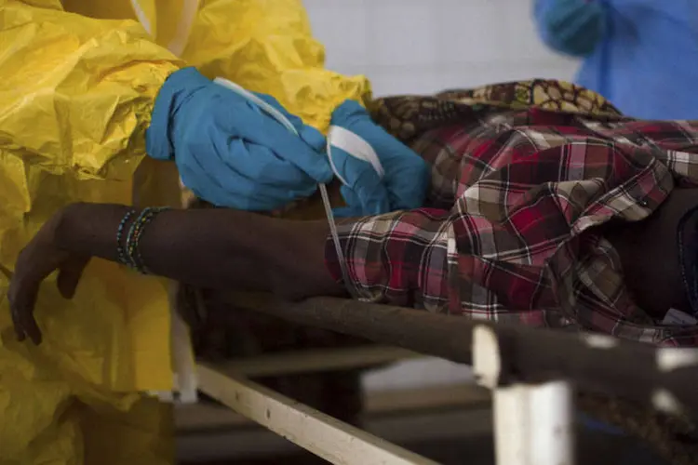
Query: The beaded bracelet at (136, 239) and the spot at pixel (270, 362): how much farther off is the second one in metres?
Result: 0.278 meters
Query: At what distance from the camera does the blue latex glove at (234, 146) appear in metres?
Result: 0.962 meters
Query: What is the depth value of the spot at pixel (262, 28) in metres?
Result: 1.171 meters
